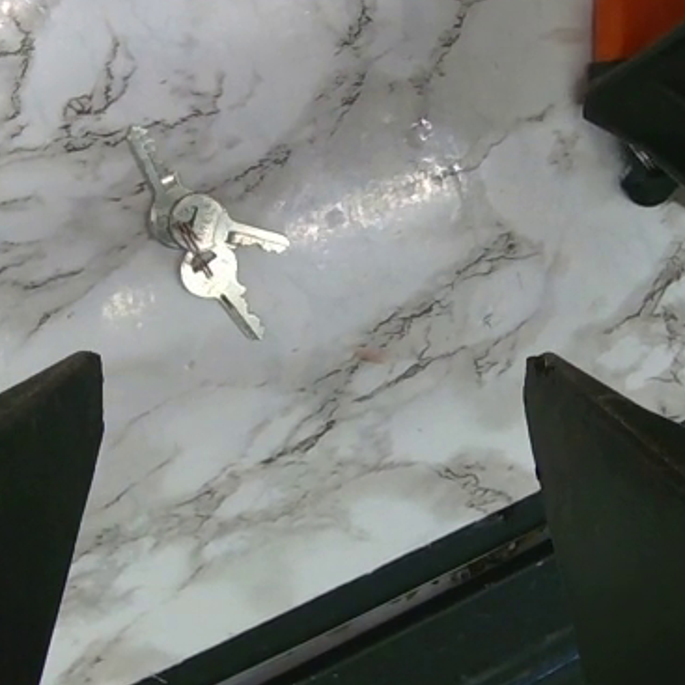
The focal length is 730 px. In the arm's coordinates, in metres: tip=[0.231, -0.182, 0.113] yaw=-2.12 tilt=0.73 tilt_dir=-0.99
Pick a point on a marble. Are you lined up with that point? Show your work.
Marble: pixel (338, 10)
Spot straight below the gripper: (219, 271)
Offset right in the picture ≈ 0.041 m
Offset up in the picture ≈ 0.083 m
Picture right, in the arm's axes = (cos(yaw), sin(yaw)) = (cos(-2.12), sin(-2.12)) = (-0.522, -0.853)
Picture up, in the arm's axes = (-sin(yaw), cos(yaw)) = (0.853, -0.522)
Move = offset right · picture right + offset up · picture up = 0.041 · (-0.522, -0.853) + 0.083 · (0.853, -0.522) = (0.049, -0.078) m
Target = tip + move = (0.231, -0.182) + (0.049, -0.078) = (0.280, -0.260) m
Length of the move = √(0.049² + (-0.078)²) = 0.092 m
Lined up (within 0.02 m)? 0.092 ≥ 0.02, so no
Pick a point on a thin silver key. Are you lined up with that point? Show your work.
Thin silver key: pixel (198, 213)
Spot straight below the gripper: (219, 271)
Offset right in the picture ≈ -0.006 m
Offset up in the picture ≈ 0.020 m
Picture right, in the arm's axes = (cos(yaw), sin(yaw)) = (cos(-2.12), sin(-2.12)) = (-0.522, -0.853)
Picture up, in the arm's axes = (-sin(yaw), cos(yaw)) = (0.853, -0.522)
Move = offset right · picture right + offset up · picture up = -0.006 · (-0.522, -0.853) + 0.020 · (0.853, -0.522) = (0.020, -0.005) m
Target = tip + move = (0.231, -0.182) + (0.020, -0.005) = (0.251, -0.187) m
Length of the move = √(0.020² + (-0.005)²) = 0.021 m
Lined up (within 0.02 m)? 0.021 ≥ 0.02, so no
